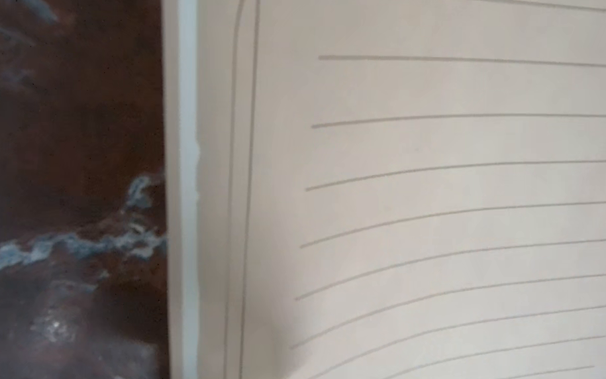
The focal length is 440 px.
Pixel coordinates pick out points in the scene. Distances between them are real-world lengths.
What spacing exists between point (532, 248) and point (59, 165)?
12.2 cm

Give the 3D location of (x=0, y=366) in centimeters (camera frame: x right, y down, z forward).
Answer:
(-7.0, 3.8, 9.4)

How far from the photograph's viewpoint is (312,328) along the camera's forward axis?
118mm

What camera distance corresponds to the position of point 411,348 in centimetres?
13.2

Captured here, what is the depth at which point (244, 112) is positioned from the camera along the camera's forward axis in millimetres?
91

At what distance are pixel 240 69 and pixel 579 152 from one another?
9.0cm

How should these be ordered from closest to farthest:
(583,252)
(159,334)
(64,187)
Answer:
(64,187) < (159,334) < (583,252)

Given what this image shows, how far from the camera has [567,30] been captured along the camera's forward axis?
0.351ft

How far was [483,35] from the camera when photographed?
9.9cm

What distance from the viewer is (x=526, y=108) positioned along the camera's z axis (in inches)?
4.38

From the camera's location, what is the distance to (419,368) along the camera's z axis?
0.450 feet

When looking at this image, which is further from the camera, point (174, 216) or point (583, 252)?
point (583, 252)

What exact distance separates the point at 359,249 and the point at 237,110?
0.150 ft

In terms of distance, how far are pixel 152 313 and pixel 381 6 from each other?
0.265ft

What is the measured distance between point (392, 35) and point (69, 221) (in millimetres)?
75

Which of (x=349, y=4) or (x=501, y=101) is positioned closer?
(x=349, y=4)

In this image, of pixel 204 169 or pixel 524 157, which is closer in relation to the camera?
pixel 204 169

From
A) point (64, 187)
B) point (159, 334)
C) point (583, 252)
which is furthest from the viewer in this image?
point (583, 252)

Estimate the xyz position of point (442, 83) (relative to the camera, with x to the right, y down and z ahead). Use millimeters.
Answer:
(29, -21, 100)

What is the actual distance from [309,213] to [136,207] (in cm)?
3.9

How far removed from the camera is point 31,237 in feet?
0.283

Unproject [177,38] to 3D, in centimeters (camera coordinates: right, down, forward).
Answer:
(-2.4, -2.7, 8.3)

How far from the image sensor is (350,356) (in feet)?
0.414
